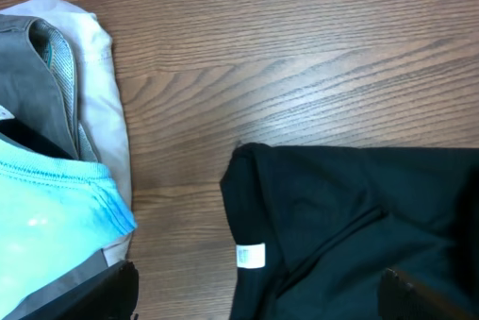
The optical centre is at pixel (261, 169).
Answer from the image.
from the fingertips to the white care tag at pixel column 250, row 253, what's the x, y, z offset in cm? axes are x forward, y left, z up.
(24.9, 1.0, -6.0)
